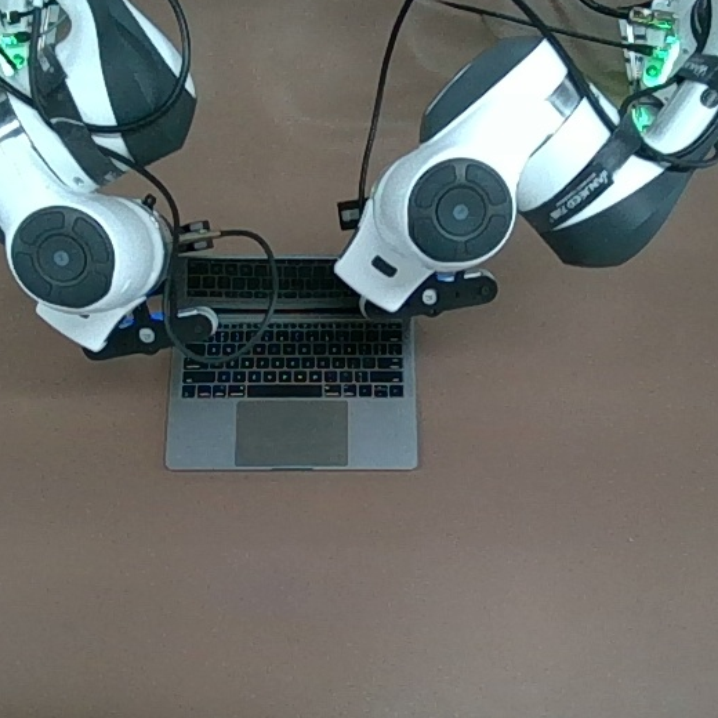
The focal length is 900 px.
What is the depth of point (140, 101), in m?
0.605
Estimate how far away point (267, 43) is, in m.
1.279
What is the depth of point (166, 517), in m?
1.071
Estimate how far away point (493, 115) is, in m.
0.588
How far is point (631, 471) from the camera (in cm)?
109.5
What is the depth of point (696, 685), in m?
1.009
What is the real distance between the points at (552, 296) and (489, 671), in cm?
48.5
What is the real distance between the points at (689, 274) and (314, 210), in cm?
50.0
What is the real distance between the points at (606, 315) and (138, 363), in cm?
60.2
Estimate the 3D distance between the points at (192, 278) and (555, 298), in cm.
46.9
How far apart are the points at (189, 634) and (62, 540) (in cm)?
18.9
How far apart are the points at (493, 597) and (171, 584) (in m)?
0.374
